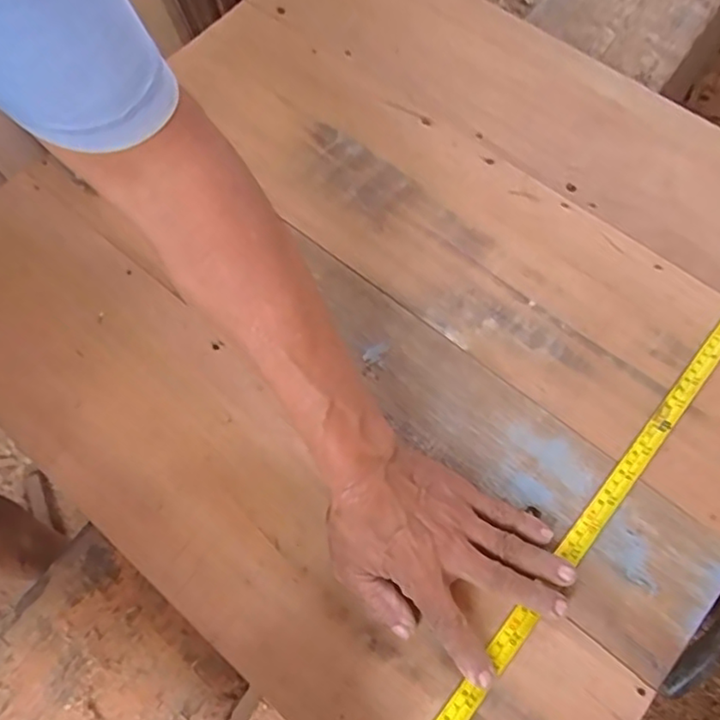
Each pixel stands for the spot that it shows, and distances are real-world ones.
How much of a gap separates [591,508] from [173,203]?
354 millimetres

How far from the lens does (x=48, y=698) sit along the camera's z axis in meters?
0.43

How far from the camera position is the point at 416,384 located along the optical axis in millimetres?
497

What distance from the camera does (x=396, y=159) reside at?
0.60 meters

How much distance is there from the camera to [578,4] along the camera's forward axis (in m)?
0.71

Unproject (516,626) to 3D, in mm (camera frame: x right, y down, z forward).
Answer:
(111, 188, 405)

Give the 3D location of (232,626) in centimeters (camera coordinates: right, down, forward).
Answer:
(-9.1, 19.1, 42.4)

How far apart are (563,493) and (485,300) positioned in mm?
177

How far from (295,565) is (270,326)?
180mm

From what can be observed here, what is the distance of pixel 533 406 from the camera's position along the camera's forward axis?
1.578 ft

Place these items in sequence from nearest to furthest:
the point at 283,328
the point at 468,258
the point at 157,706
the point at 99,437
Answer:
the point at 283,328, the point at 157,706, the point at 99,437, the point at 468,258

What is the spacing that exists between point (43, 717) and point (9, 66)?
0.41m

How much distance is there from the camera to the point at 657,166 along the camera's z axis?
1.888 ft

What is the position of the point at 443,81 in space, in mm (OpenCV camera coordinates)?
(87, -280, 637)

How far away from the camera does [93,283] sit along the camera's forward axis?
55.8 centimetres

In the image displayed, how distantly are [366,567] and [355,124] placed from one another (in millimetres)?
430

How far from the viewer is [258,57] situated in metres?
0.68

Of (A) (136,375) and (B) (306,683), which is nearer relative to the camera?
(B) (306,683)

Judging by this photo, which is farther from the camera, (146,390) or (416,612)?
(146,390)

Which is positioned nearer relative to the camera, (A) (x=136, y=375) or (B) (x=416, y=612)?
(B) (x=416, y=612)

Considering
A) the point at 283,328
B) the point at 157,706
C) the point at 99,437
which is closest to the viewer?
the point at 283,328

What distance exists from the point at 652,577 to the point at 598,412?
0.431ft

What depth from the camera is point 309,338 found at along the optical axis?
0.39 metres
